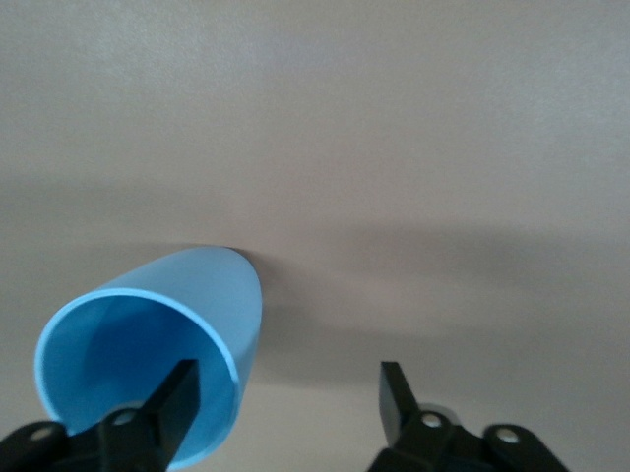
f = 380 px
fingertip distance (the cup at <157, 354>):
8 centimetres
